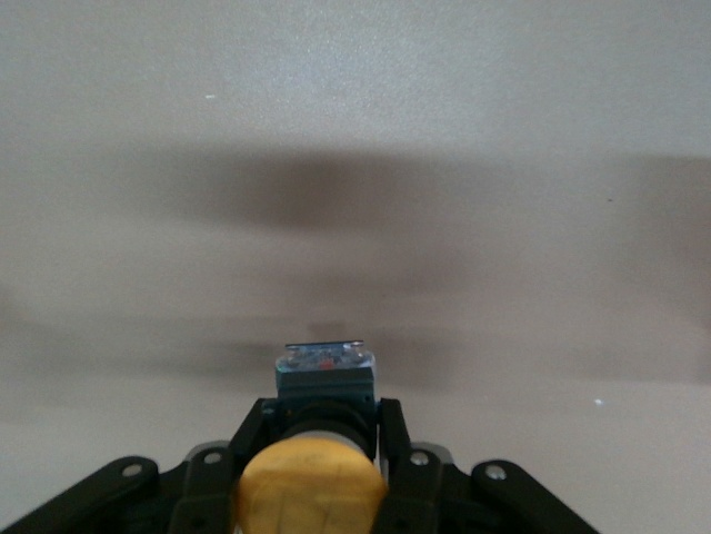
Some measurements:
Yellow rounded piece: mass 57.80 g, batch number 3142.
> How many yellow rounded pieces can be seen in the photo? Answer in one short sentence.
There is one yellow rounded piece.
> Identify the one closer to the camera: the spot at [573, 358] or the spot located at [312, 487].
spot located at [312, 487]
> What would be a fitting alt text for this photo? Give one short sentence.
A robot gripper points toward a plain grey surface marked by soft, blurry shadows.
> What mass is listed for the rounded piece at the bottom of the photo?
57.80 g
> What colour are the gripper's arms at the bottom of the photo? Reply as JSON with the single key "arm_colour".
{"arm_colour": "black"}
